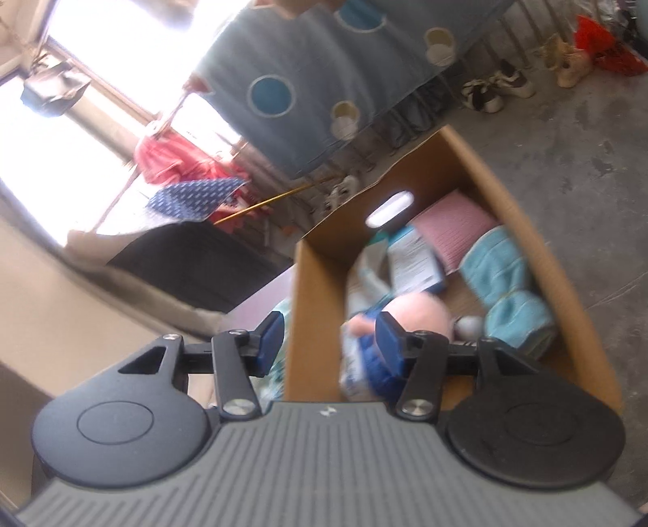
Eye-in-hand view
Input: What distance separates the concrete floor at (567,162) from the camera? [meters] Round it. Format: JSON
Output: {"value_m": 0.74}
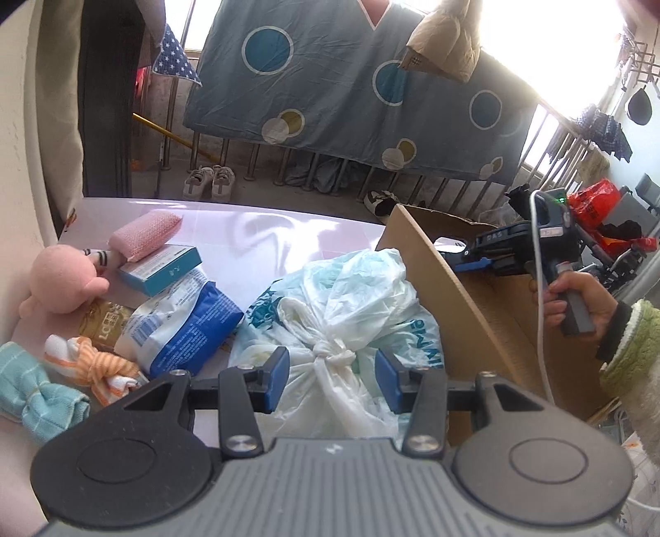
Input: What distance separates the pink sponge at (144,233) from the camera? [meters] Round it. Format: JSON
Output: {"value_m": 0.32}
